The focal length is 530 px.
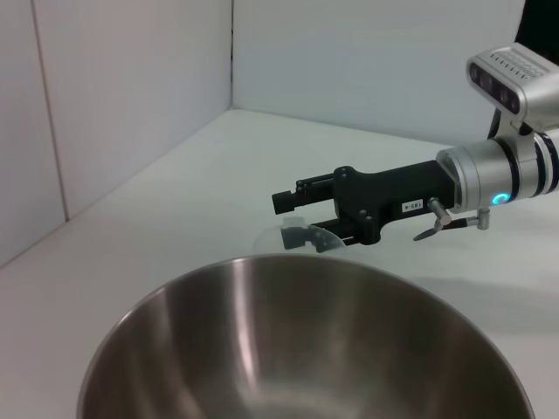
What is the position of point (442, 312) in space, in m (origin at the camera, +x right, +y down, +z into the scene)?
(0.102, 0.061, 0.323)

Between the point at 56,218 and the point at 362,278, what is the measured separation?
32.8cm

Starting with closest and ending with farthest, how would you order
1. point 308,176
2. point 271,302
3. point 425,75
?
point 271,302 < point 308,176 < point 425,75

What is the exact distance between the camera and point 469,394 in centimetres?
30.2

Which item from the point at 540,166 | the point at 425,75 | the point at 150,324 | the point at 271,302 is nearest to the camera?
the point at 150,324

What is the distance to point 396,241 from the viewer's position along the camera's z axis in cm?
55.0

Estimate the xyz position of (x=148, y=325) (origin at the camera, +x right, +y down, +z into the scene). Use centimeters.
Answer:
(-7.1, 6.5, 30.4)

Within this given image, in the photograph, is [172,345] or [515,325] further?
[515,325]

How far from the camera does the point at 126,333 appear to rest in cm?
28.8

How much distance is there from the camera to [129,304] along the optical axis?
0.45 meters

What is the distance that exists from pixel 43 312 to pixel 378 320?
0.27m

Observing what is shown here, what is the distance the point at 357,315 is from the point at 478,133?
0.51 m

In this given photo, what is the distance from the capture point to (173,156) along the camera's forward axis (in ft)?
2.28

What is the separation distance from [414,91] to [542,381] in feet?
1.55

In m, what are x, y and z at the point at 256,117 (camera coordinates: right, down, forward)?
(-0.027, -0.148, 0.835)

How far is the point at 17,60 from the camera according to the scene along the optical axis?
17.22 inches

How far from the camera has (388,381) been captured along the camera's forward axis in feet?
1.15

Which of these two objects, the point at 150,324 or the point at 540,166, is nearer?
the point at 150,324

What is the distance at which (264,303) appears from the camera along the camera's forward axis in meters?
0.36

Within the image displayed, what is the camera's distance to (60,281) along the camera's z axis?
0.47m

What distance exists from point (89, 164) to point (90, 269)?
5.11 inches

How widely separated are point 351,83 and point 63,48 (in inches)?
17.05
